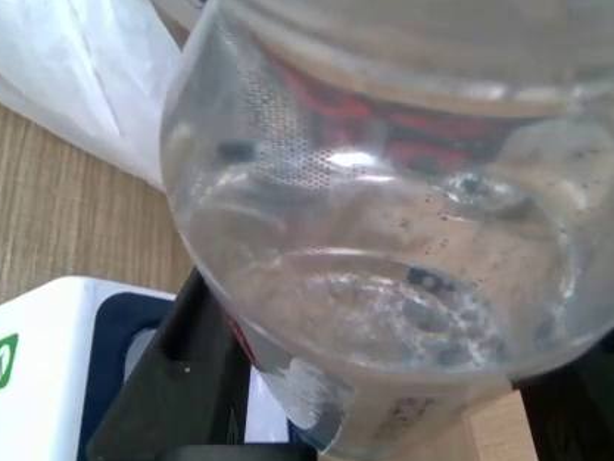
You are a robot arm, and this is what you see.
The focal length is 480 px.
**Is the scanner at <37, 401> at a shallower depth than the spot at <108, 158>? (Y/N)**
Y

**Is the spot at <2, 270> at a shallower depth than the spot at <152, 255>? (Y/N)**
Y

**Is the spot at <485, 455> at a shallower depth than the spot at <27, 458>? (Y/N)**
N

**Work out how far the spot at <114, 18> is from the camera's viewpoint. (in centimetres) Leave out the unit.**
17.7

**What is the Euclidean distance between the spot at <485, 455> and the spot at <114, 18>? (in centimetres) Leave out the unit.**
44.5

